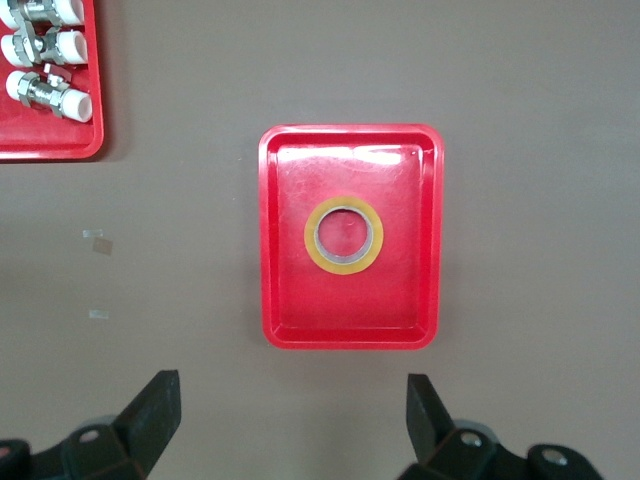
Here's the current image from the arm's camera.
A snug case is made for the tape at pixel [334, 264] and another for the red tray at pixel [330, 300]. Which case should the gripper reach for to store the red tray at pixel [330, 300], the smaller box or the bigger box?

the bigger box

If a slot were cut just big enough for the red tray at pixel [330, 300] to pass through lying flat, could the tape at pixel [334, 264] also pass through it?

yes

